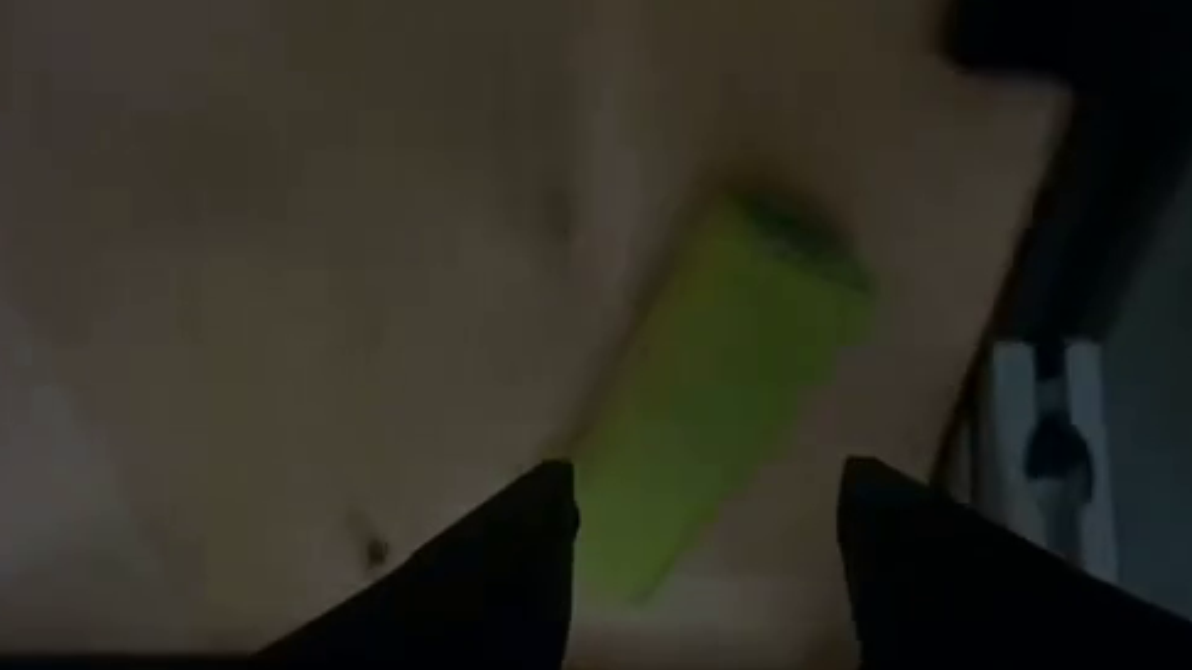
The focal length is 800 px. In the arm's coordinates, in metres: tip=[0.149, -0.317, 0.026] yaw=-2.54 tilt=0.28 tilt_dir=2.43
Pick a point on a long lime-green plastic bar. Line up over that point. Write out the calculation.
Long lime-green plastic bar: at (719, 388)
Where the gripper would land: (699, 401)
Error right in the picture ≈ 0.004 m
Error up in the picture ≈ 0.002 m
Picture right, in the arm's axes = (cos(yaw), sin(yaw)) = (cos(-2.54), sin(-2.54)) = (-0.824, -0.566)
Picture up, in the arm's axes = (-sin(yaw), cos(yaw)) = (0.566, -0.824)
Move = error right × picture right + error up × picture up = 0.004 × (-0.824, -0.566) + 0.002 × (0.566, -0.824) = (-0.002, -0.004) m
Goal = tip + move = (0.149, -0.317) + (-0.002, -0.004) = (0.147, -0.321) m
Distance to move = √((-0.002)² + (-0.004)²) = 0.004 m
Lined up already (within 0.02 m)? 0.004 < 0.02, so yes
